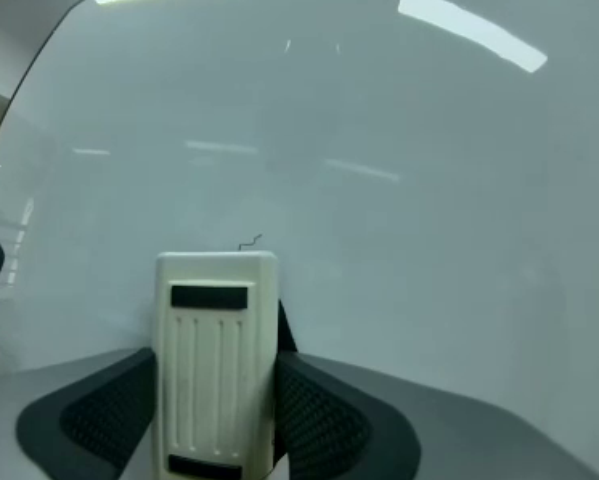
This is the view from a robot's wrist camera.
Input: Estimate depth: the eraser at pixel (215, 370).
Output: 3.3in
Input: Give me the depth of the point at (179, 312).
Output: 3.4in
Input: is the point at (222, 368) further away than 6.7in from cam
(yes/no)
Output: no
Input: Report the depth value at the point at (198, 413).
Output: 3.3in
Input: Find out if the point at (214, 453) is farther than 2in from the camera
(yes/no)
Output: yes
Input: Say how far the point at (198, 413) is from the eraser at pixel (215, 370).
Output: 0.9in
